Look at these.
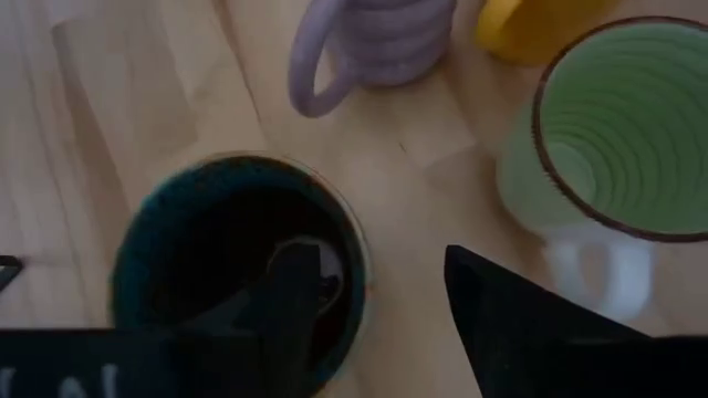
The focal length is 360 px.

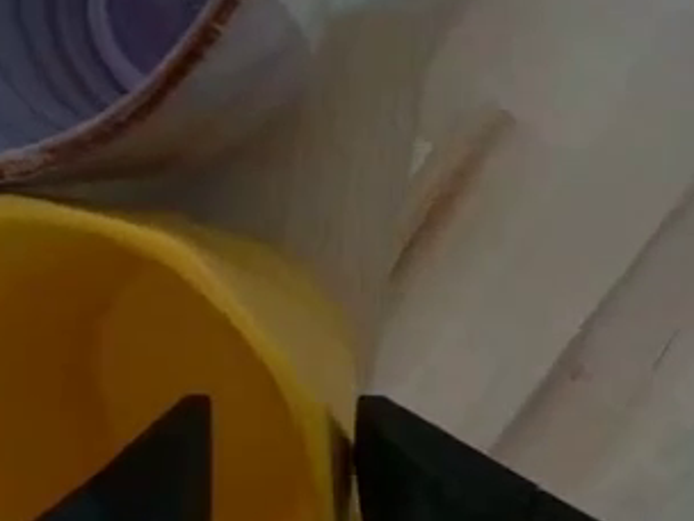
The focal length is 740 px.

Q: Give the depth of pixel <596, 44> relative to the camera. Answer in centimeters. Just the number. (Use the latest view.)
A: 31.6
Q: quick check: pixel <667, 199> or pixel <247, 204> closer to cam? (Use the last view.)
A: pixel <247, 204>
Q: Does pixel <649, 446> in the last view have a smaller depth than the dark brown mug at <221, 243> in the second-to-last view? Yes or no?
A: no
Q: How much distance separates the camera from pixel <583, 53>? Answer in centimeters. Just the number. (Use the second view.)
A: 31.7
